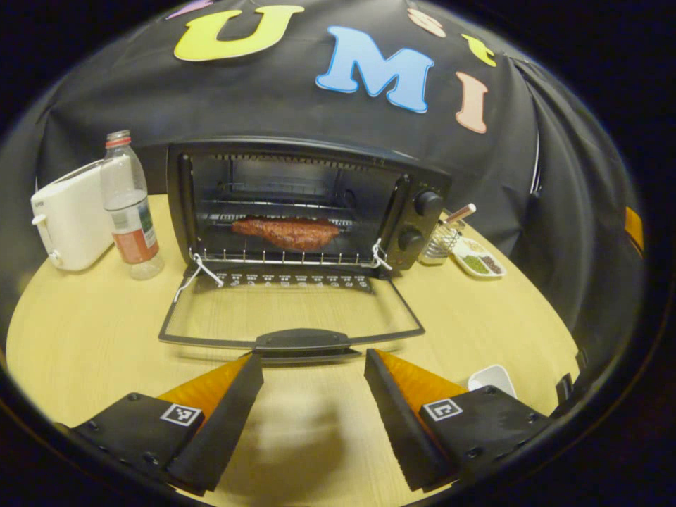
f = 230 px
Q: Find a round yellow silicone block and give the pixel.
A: I don't see any round yellow silicone block in this image.
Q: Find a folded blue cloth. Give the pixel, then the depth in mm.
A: I don't see the folded blue cloth anywhere in the frame.
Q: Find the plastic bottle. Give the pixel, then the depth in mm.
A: x=129, y=204, 178 mm
